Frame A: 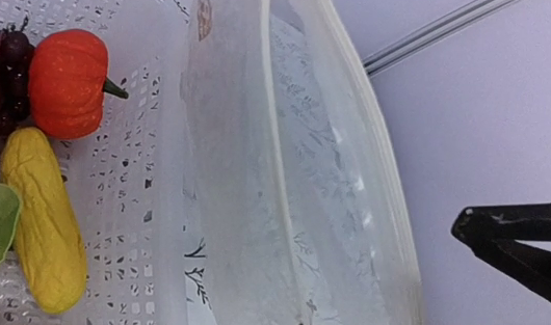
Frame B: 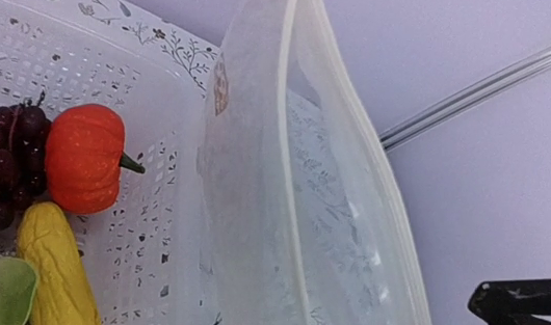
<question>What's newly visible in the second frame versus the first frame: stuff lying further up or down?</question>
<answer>up</answer>
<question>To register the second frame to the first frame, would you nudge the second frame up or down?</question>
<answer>up</answer>
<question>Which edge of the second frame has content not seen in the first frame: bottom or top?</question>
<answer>top</answer>
